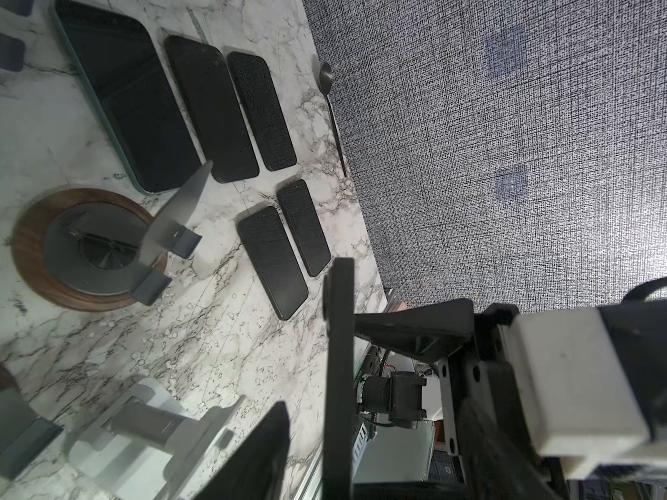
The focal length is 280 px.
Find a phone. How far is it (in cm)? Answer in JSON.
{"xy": [107, 42], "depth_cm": 24.2}
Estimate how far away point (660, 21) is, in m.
0.45
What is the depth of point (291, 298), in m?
0.42
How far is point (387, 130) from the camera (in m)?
0.66
